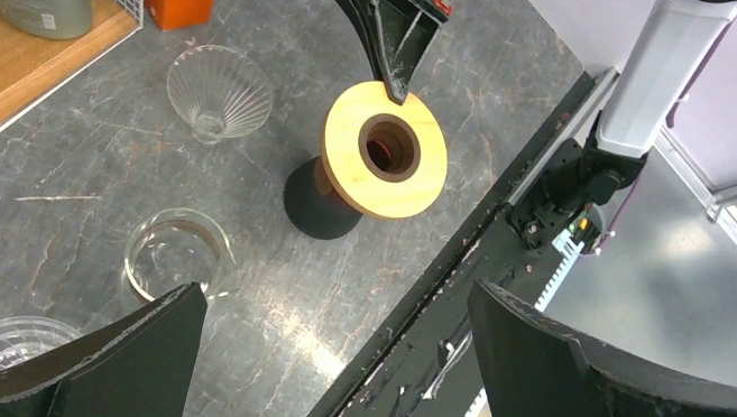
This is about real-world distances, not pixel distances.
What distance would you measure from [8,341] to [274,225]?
10.08 inches

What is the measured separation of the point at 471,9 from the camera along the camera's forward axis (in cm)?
75.2

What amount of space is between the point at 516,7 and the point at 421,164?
0.505 meters

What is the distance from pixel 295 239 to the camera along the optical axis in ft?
1.699

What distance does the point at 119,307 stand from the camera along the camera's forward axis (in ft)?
1.387

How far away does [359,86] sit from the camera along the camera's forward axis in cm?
41.5

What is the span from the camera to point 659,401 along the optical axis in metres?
0.064

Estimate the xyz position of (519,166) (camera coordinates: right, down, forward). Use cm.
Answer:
(21.2, -5.9, 70.1)

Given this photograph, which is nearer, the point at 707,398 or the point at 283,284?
the point at 707,398

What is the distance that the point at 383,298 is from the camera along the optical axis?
54.3 cm

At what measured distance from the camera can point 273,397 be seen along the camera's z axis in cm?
45.9

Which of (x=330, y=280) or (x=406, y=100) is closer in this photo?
(x=406, y=100)

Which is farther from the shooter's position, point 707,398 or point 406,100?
point 406,100

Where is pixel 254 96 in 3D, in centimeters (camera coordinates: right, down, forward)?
(-12.8, -12.4, 53.8)

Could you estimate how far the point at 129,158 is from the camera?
1.532ft

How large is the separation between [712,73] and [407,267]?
23.20 inches

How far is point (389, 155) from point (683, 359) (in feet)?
1.933

